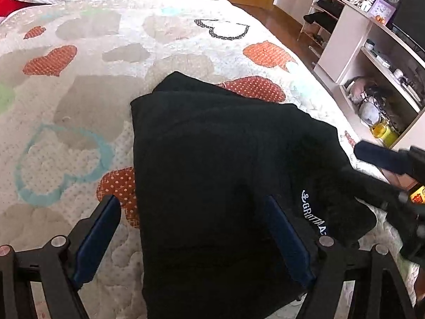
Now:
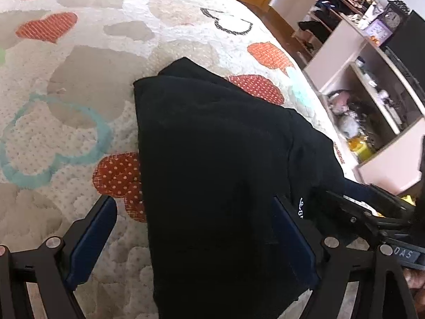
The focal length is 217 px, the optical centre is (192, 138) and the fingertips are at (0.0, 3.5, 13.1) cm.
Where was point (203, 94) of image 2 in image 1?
[196, 103]
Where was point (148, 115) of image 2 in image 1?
[144, 131]
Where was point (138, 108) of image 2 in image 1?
[135, 126]
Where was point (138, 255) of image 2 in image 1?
[139, 260]
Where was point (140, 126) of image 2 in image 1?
[136, 142]
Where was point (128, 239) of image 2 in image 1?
[130, 246]
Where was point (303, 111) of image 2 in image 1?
[308, 105]
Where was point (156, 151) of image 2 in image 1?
[150, 163]
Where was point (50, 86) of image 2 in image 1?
[56, 116]
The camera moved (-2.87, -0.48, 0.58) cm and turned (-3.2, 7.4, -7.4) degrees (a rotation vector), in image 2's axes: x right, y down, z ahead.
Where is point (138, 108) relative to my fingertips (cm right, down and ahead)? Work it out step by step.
Same point in image 1: (135, 126)
Lens distortion: small
Corrected for the turn = (135, 126) rotated by (3.2, -7.4, 7.4) degrees = (106, 104)
Disparity in x = 106 - 138 = -32 px
Pixels from centre = 106 - 192 = -86 px
Depth = (focal length · move right - pixels from centre · move ahead) / disparity = (217 · (-2.87) - (-86) · 0.58) / (-32) = (-622.79 - (-49.88)) / (-32) = -572.91 / (-32) = 17.9 cm
Right of the camera ≈ -4.6 cm
Down from the camera ≈ -2.6 cm
From the fingertips = (right, down, depth) - fingertips = (-4.6, -2.6, 17.9) - (0.0, 3.5, 13.1) = (-4.6, -6.1, 4.8) cm
If I closed now, would that point be between the fingertips? no
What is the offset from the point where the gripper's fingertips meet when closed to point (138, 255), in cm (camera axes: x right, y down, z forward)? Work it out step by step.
Same point in image 1: (139, 260)
Lens distortion: too large to triangulate
Depth ≈ 12.2 cm
Right of the camera ≈ -3.5 cm
Down from the camera ≈ 7.5 cm
From the fingertips = (right, down, depth) - fingertips = (-3.5, 7.5, 12.2) - (0.0, 3.5, 13.1) = (-3.5, 4.0, -0.9) cm
If I closed now, would that point be between the fingertips? no
